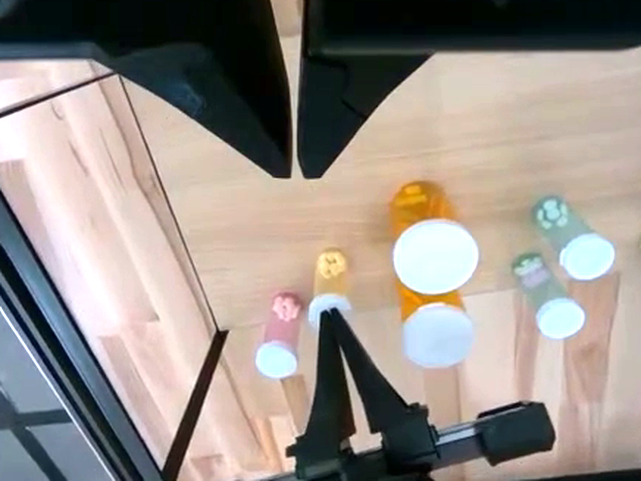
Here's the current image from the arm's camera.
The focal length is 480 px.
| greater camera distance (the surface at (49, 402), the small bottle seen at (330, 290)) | The surface at (49, 402) |
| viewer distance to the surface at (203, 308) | 41.6 cm |
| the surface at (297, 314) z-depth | 34.5 cm |
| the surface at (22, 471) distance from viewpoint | 184.8 cm |
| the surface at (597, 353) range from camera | 42.8 cm |
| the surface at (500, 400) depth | 46.0 cm |
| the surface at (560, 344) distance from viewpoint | 42.3 cm |
